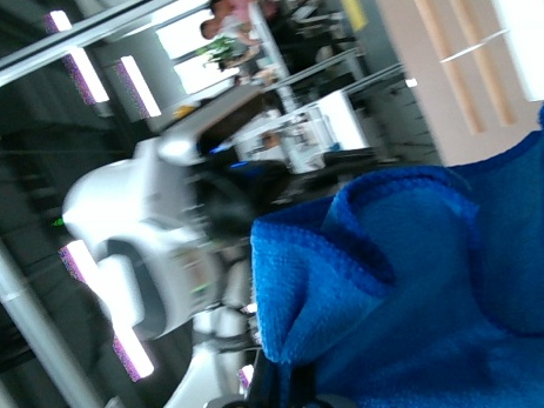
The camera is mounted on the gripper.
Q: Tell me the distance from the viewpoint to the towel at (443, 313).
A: I'd estimate 16 centimetres.
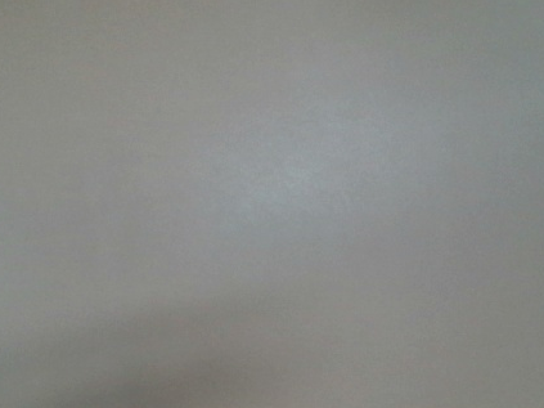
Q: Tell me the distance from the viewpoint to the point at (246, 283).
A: I'd estimate 64 centimetres.
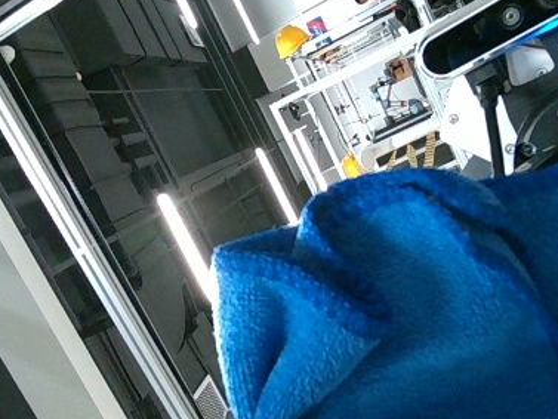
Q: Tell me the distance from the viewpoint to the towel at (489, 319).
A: I'd estimate 14 centimetres.
